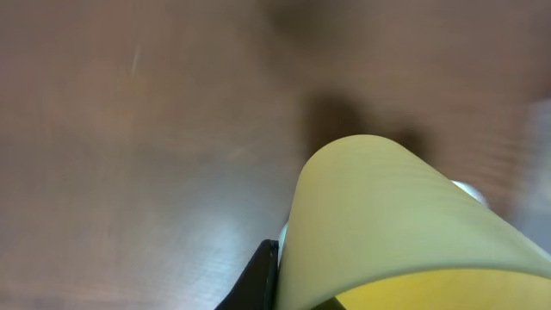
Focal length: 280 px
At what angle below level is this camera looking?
86°
